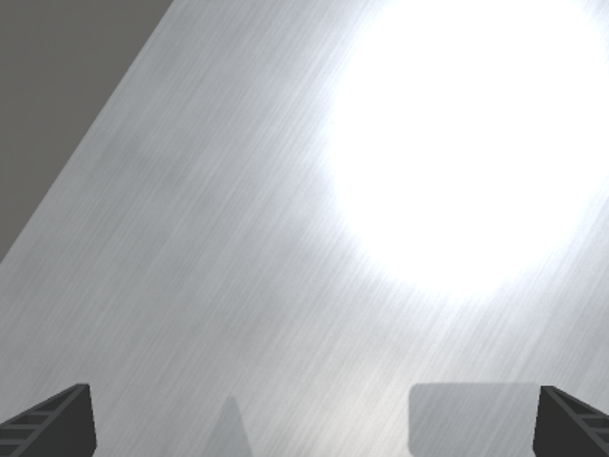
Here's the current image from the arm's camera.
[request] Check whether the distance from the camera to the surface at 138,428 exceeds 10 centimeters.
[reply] Yes
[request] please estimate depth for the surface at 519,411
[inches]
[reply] 9.2 inches.
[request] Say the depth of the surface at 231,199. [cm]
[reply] Estimated at 28.0 centimeters.
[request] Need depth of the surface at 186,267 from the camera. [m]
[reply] 0.275 meters, roughly.
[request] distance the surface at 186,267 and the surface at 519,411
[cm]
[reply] Looks like 15.1 centimeters.
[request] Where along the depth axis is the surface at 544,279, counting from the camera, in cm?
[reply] 24.6 centimeters.
